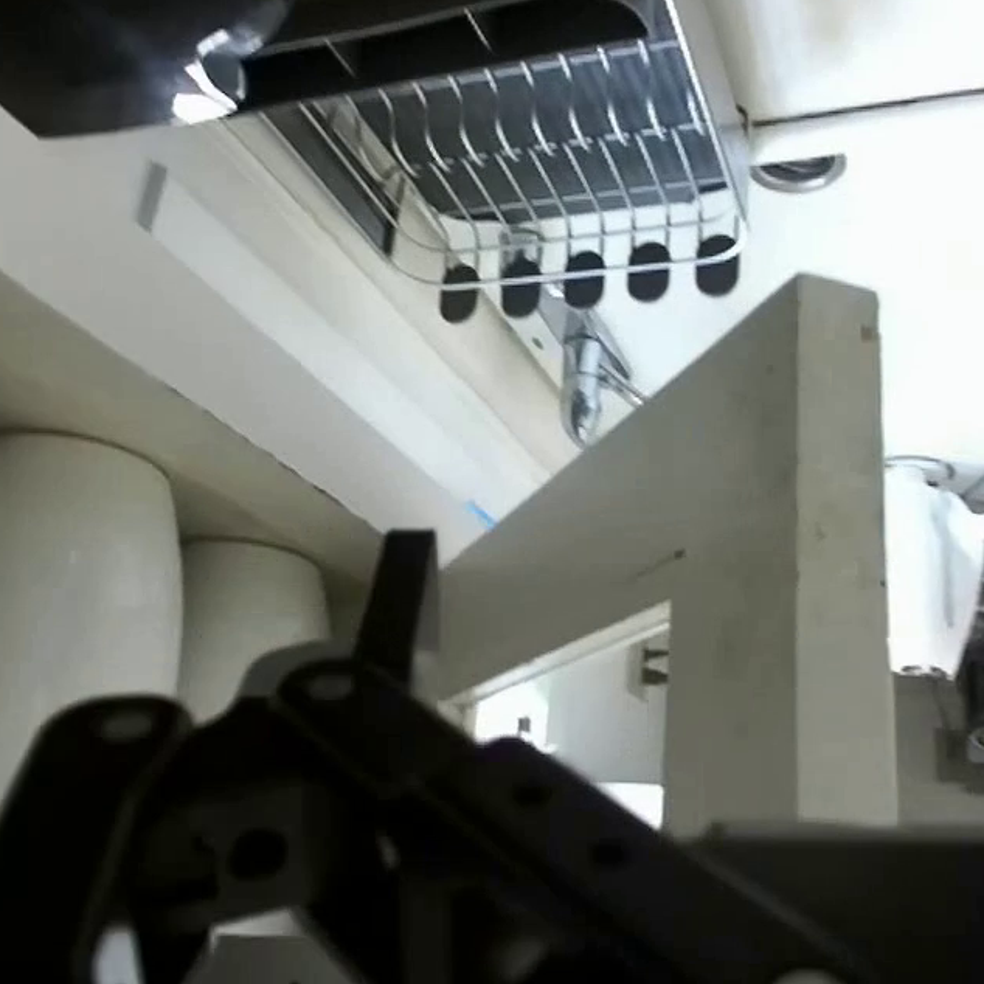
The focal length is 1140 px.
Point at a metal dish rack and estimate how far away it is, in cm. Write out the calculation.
Position in the image: (534, 168)
Opposite edges: (375, 221), (723, 158)
Apparent size = √((723 - 375)² + (221 - 158)²) = 354 px
True size ≈ 29.1 cm
Depth = focal length · true size / apparent size = 1140 · 29.1 / 354 = 93.7 cm
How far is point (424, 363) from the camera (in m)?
1.055
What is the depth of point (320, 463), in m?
0.432
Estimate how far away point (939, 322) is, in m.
1.155
